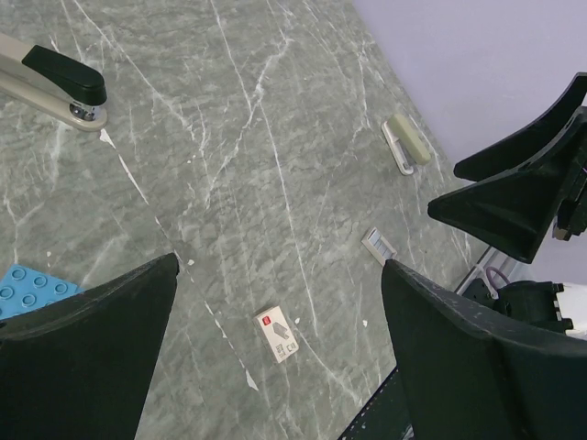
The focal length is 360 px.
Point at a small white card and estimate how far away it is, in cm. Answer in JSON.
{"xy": [276, 329], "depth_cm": 39.0}
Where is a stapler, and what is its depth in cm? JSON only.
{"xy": [53, 82], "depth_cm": 32.5}
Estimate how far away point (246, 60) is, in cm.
53.0
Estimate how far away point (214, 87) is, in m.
0.48
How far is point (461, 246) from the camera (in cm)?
66.3
